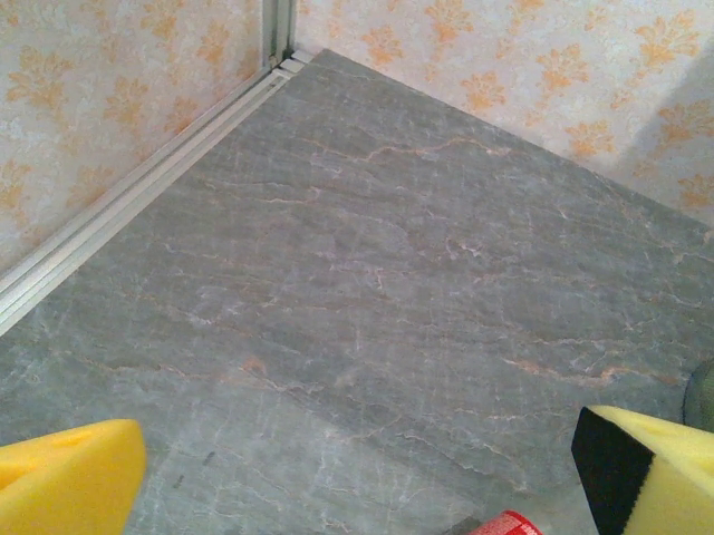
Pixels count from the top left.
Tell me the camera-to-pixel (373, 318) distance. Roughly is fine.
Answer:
39 centimeters
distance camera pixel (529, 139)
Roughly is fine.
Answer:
57 centimeters
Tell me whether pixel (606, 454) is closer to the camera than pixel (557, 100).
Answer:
yes
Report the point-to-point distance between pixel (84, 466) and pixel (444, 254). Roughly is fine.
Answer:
39 centimeters
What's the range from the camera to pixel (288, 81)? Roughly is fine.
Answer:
55 centimeters
